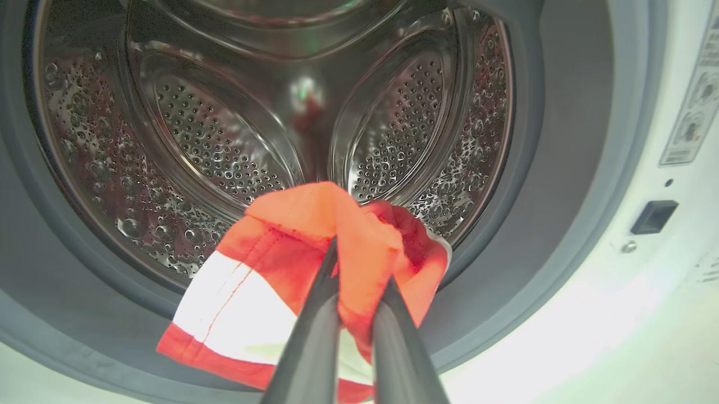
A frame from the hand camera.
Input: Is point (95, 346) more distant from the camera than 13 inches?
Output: no
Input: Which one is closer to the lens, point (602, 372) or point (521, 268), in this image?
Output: point (521, 268)
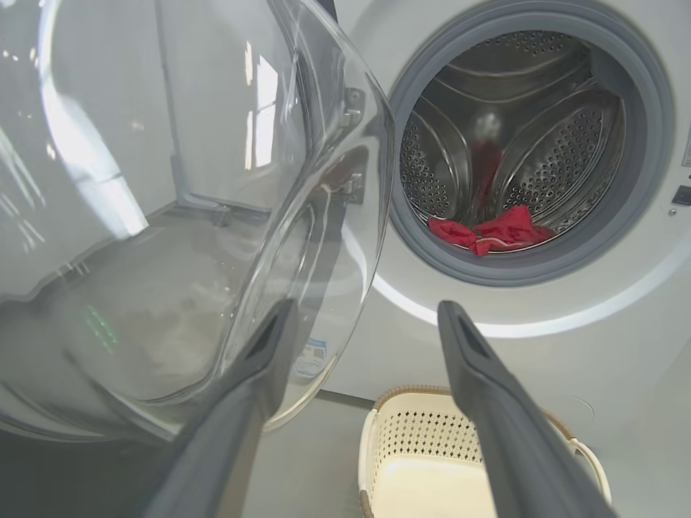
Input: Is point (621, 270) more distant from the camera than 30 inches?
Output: no
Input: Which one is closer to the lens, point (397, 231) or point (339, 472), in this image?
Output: point (397, 231)
